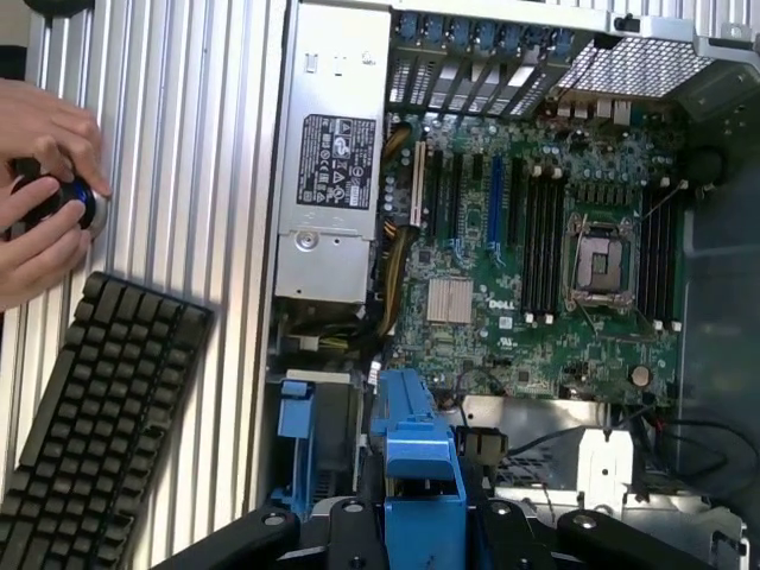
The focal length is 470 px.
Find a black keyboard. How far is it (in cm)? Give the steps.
Pixel: (95, 416)
Edge pixels: (37, 414), (157, 459)
Apparent size = sqrt((157 - 37)**2 + (459 - 414)**2) = 128 px
Actual size ~ 12.0 cm
Distance from the camera = focal length * actual size / apparent size = 470 * 12.0 / 128 = 44.1 cm
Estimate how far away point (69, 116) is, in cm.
45.7
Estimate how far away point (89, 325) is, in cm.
44.7
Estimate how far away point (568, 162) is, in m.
0.49
